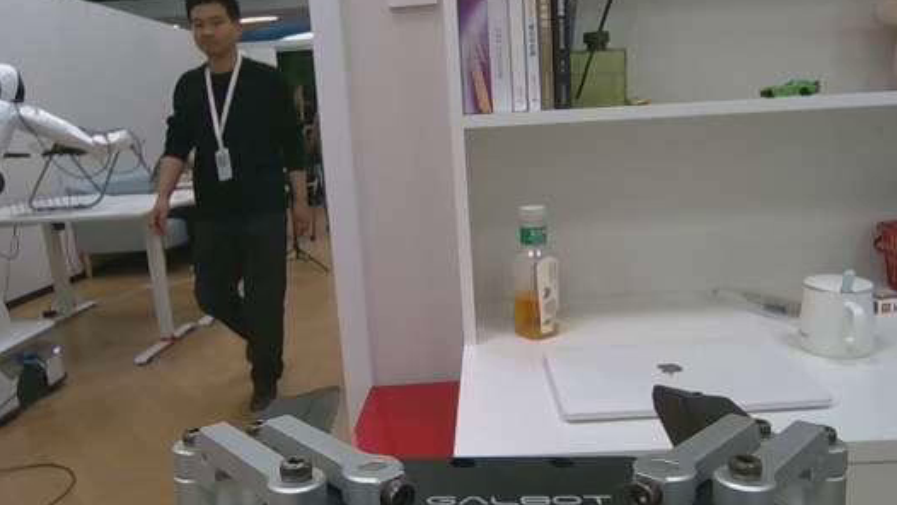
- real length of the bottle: 20.3 cm
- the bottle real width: 6.7 cm
